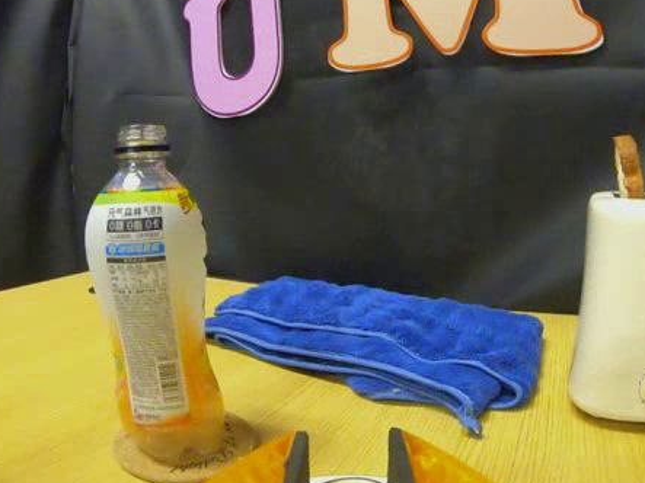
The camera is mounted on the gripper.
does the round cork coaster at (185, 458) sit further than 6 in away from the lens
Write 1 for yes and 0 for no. 1
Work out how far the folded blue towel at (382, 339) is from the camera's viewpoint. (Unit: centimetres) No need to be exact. 39 cm
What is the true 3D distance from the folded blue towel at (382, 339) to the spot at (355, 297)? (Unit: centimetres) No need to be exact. 11 cm
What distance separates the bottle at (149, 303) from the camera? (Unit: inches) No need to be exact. 9 in
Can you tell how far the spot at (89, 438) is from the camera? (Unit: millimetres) 275 mm
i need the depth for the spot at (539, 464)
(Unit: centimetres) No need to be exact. 24 cm
